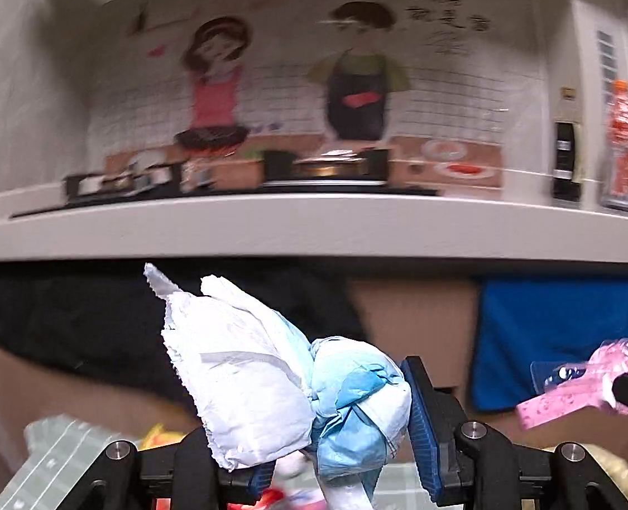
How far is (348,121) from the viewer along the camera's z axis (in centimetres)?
82.6

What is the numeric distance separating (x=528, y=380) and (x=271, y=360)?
37.5 centimetres

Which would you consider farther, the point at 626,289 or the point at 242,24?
the point at 242,24

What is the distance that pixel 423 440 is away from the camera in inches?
3.01

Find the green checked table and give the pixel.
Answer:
(37,477)

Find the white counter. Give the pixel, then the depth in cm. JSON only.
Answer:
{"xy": [288, 226], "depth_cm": 29.6}

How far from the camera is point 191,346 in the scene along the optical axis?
0.072 m

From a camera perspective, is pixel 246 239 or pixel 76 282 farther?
pixel 76 282

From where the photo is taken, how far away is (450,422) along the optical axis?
0.078m

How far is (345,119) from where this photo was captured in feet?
2.709

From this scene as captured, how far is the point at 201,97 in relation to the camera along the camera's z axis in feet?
2.750

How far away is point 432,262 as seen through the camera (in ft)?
1.036

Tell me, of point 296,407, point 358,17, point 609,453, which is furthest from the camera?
point 358,17

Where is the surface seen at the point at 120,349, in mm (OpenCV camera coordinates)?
(-231, 107, 350)

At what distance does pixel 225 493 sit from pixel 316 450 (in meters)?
0.032

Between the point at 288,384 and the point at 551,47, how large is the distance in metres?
1.070

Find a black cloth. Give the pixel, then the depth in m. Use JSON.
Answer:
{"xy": [81, 321], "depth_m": 0.354}

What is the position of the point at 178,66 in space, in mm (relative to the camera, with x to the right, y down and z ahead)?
(-393, -537, 820)

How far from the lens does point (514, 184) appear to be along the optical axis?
81.4 cm

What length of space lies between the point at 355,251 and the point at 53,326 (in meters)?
0.410
